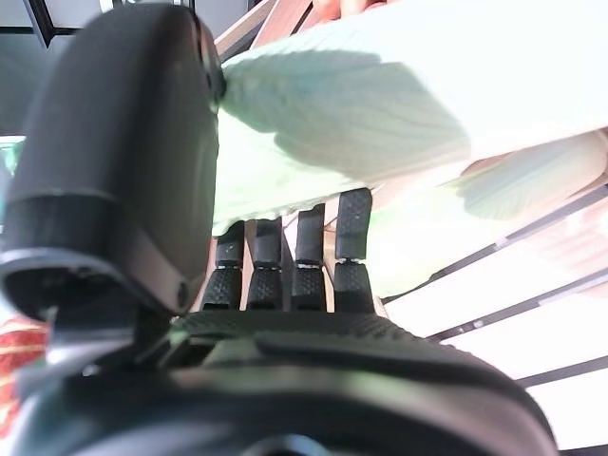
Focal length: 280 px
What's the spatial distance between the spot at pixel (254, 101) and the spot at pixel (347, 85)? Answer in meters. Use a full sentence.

Measured point to point, the spot at pixel (254, 101) and the spot at pixel (347, 85) are 0.032m apart.

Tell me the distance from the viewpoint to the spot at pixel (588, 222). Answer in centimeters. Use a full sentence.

Measured from the camera, the spot at pixel (588, 222) is 26.7cm away.

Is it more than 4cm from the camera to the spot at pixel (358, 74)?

yes

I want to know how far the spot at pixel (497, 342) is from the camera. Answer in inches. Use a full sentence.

The camera sees the spot at pixel (497, 342) at a depth of 12.3in.

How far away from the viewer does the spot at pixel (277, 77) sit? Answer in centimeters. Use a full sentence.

Looking through the camera, the spot at pixel (277, 77) is about 9.9cm away.

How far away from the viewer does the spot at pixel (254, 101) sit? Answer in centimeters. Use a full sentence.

Looking through the camera, the spot at pixel (254, 101) is about 10.2cm away.

